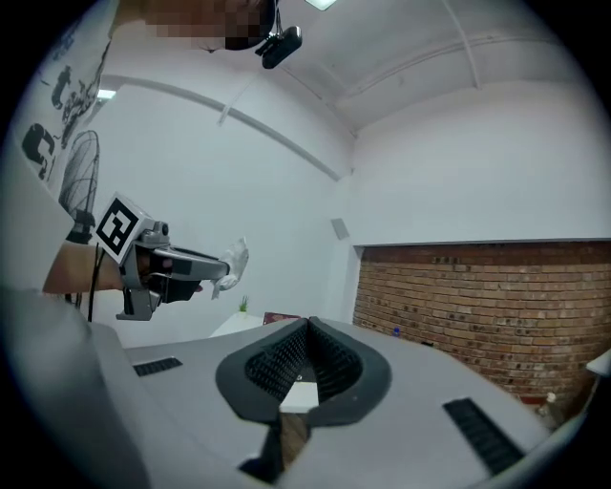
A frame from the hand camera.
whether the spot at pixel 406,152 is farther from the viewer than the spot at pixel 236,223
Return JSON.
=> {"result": true}
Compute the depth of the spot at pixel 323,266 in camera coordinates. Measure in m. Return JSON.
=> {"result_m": 1.50}
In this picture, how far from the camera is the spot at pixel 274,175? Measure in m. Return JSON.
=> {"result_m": 1.19}
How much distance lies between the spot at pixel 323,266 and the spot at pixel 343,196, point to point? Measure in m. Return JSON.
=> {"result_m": 0.82}
